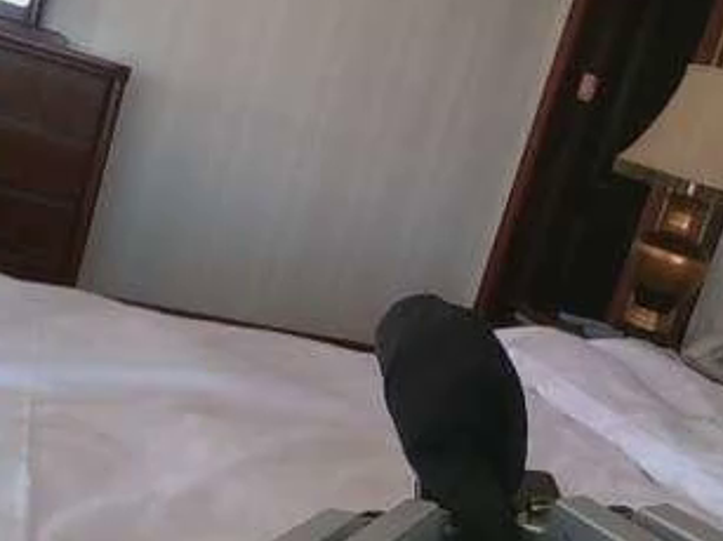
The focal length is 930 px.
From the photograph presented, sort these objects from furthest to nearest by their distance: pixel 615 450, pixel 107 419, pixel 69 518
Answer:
pixel 615 450
pixel 107 419
pixel 69 518

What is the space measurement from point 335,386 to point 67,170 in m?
1.702

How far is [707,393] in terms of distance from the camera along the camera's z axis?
1527 mm

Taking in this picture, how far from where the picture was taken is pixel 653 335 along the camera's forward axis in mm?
2438

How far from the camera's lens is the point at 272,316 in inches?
136.28

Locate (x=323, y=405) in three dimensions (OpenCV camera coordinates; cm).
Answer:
(-4.2, 15.6, 107.7)

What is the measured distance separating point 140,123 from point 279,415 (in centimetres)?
232.2

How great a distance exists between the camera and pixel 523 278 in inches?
141.81

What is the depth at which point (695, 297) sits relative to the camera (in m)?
2.554

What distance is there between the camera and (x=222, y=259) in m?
3.342

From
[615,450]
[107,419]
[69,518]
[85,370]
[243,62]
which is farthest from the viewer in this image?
[243,62]

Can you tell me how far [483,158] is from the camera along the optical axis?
3.603 metres

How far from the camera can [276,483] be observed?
0.823m

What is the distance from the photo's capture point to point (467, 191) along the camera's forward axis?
3614 mm

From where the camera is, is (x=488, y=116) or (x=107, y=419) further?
(x=488, y=116)

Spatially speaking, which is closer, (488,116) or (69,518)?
(69,518)

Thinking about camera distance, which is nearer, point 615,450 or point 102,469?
point 102,469

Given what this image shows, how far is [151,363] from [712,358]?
5.075ft

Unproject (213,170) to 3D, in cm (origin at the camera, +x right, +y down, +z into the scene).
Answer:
(-50.5, -34.5, 325.0)

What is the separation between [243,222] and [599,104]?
1411mm

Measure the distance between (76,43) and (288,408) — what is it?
231.0 centimetres

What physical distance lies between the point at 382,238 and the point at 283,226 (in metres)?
0.392

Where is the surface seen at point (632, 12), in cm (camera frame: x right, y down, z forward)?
(102.5, -97.5, 344.6)
